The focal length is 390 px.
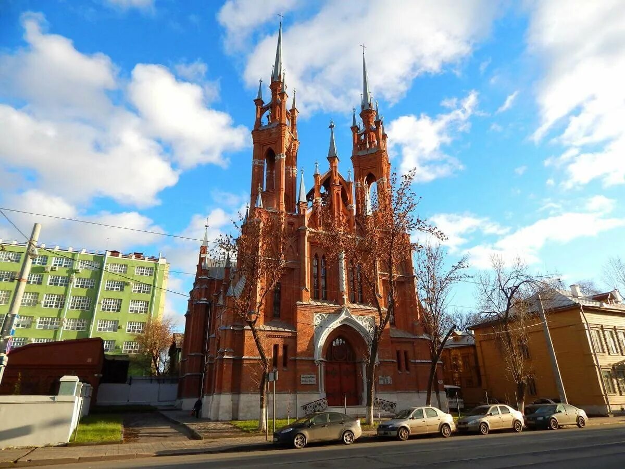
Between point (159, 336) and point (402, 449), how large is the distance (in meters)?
46.8

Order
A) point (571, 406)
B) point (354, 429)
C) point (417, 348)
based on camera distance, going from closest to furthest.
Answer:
point (354, 429) < point (571, 406) < point (417, 348)

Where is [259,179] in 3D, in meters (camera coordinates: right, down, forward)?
(-4.84, -5.08, 35.31)

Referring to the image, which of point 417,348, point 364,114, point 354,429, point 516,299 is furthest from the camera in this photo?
point 364,114

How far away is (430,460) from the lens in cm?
1092

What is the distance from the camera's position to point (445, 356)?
43781 millimetres

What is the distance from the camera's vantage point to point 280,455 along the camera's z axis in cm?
1315

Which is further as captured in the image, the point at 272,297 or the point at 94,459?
the point at 272,297

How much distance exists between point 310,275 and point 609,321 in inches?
1059

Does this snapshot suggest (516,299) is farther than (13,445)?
Yes

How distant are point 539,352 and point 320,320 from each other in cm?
2117

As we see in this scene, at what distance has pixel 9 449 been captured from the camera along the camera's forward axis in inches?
566

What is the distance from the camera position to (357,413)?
1026 inches

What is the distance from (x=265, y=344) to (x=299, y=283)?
5413 mm

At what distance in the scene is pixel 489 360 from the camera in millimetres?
39000

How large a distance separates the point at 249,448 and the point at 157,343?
42.1 metres

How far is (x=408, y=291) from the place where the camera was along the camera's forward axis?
3384 cm

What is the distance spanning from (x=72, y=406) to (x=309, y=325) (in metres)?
16.0

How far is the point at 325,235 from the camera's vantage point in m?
29.4

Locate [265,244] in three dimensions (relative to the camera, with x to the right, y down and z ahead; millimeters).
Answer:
(-2994, 652, 24766)

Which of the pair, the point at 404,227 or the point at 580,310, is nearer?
the point at 404,227

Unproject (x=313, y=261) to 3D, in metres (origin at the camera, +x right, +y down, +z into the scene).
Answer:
(0.06, 2.21, 31.77)

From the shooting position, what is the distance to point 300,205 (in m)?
32.5
